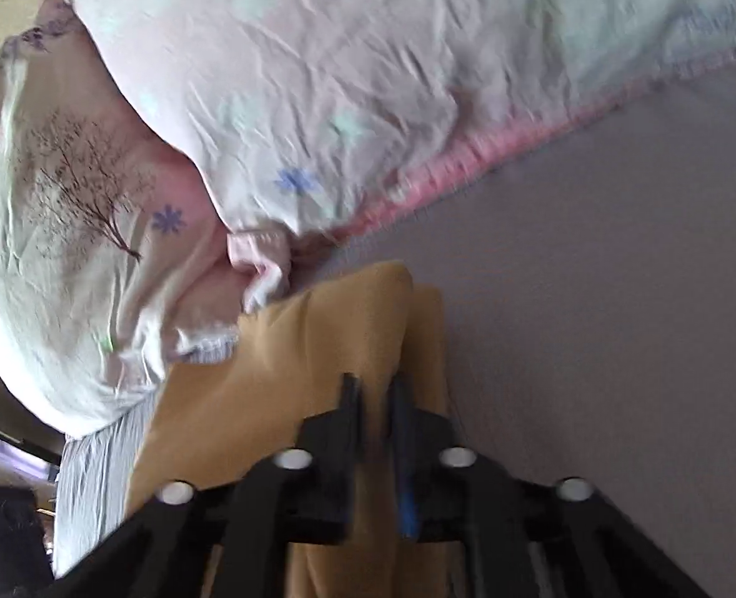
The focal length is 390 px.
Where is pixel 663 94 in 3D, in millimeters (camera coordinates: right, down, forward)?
(181, -125, 158)

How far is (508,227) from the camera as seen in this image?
0.190 m

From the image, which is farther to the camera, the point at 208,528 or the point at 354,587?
the point at 354,587

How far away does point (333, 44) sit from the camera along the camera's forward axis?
0.141 m

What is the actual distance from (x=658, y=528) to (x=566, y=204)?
156mm

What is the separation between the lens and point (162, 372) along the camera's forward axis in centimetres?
32.2

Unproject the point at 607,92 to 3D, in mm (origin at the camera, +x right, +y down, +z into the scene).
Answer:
(139, -119, 167)

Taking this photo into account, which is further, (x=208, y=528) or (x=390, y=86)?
(x=390, y=86)

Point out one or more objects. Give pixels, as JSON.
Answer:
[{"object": "cloth", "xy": [274, 377]}]

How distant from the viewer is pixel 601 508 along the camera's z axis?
0.059m

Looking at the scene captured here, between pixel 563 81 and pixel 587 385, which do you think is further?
pixel 563 81

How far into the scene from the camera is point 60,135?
7.74 inches

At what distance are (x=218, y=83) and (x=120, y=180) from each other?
5.21 inches

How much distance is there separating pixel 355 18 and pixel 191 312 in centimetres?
23.9

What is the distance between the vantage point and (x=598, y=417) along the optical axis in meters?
0.120

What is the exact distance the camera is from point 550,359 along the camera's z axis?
144 mm

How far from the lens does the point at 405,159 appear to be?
20.5 centimetres

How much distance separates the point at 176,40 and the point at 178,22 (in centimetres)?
1.0
